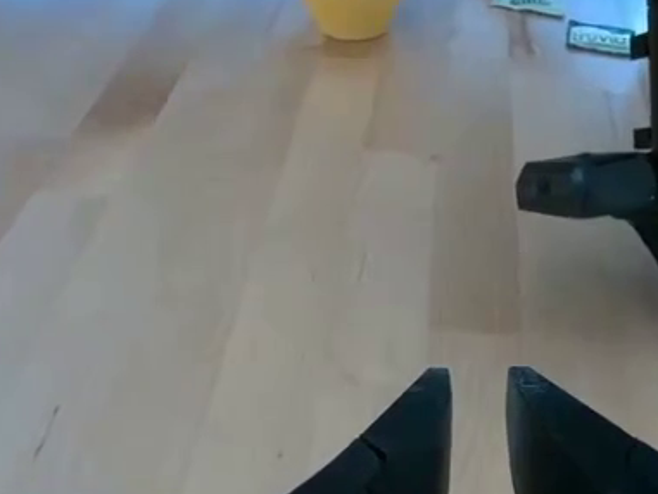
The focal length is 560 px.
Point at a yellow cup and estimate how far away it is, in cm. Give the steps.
Location: (351, 2)
Edges: (310, 8), (394, 8)
Span in pixels = 394 - 310 = 84 px
Actual span ≈ 6.3 cm
Depth = focal length * actual span / span in pixels = 560 * 6.3 / 84 = 42.0 cm
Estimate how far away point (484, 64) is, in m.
0.418
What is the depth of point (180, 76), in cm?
40.0
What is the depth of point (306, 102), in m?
0.384
